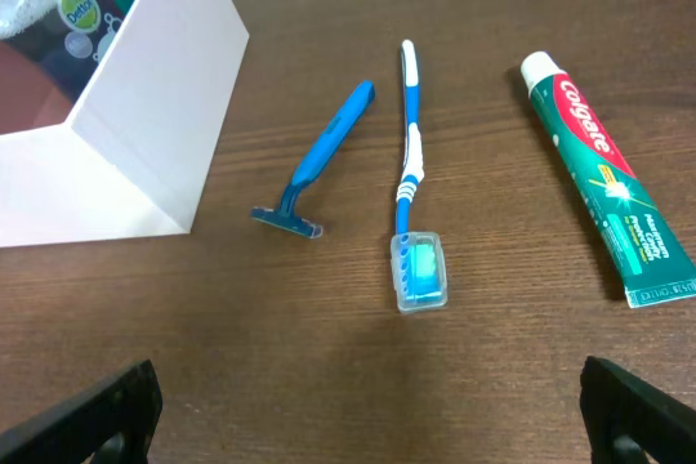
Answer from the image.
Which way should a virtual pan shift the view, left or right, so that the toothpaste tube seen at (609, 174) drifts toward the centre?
Right.
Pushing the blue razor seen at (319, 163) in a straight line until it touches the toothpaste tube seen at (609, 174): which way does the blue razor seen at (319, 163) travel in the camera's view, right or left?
Right.
